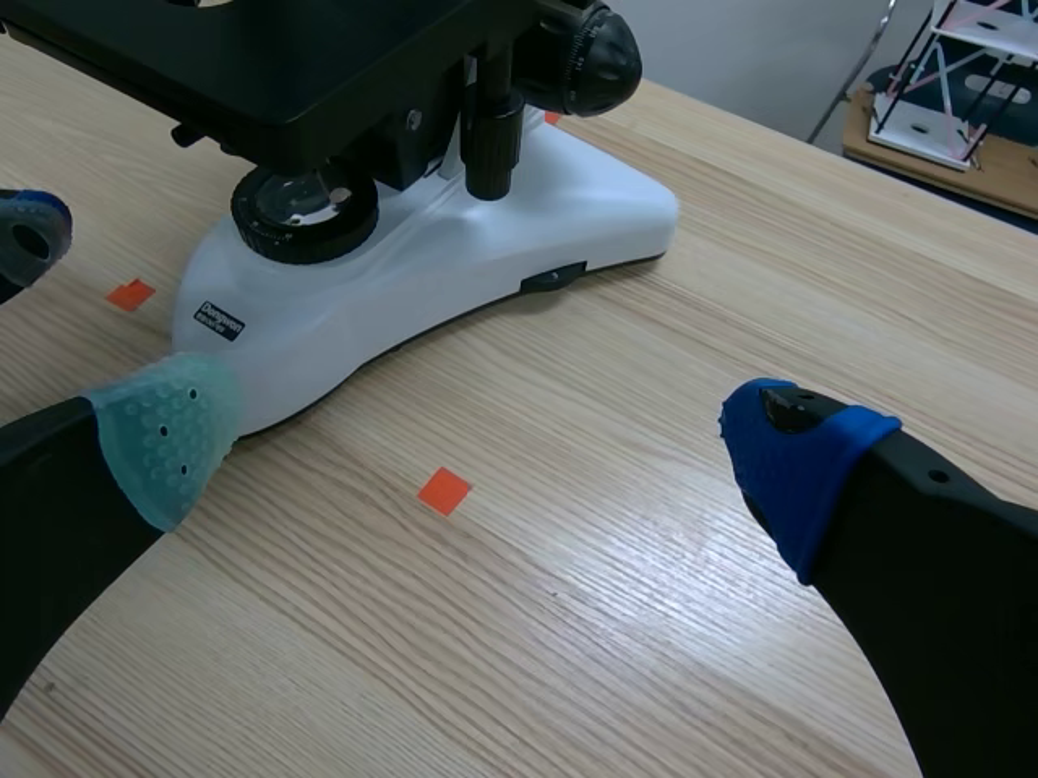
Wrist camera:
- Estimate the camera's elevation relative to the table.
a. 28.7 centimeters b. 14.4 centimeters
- a.
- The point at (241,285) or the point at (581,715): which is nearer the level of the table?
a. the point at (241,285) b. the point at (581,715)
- b.
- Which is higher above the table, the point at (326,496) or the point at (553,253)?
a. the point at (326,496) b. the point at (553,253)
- b.
